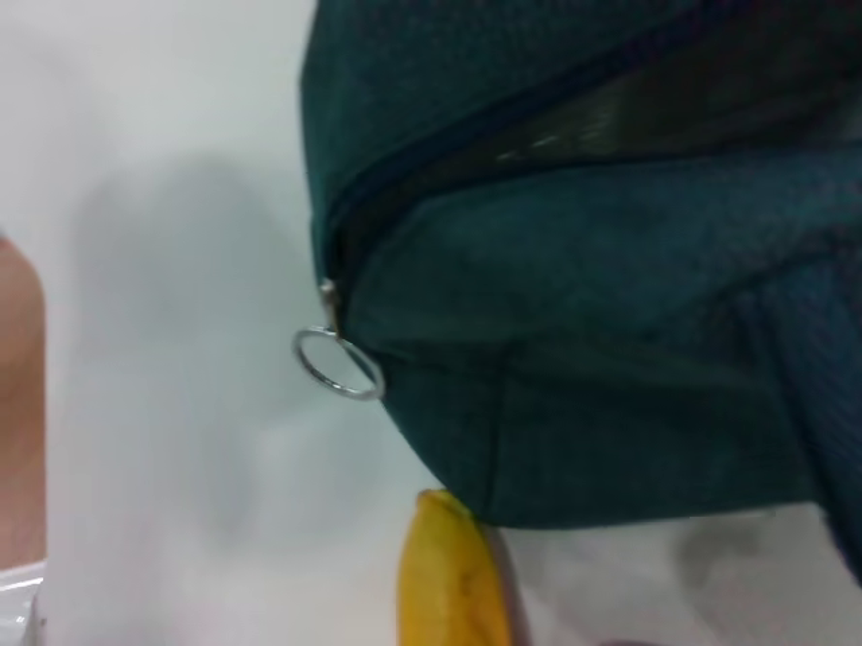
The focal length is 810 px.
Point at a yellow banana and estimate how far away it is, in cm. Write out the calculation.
Position in the image: (450, 586)
Endpoints: (400, 568), (496, 568)
Span in the image = 496 - 400 = 96 px
Real span ~ 3.2 cm
Distance from the camera = focal length * real span / span in the image = 810 * 3.2 / 96 = 27.0 cm
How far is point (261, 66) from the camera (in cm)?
39.7
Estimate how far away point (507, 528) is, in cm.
28.9
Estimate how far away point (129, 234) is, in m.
0.352
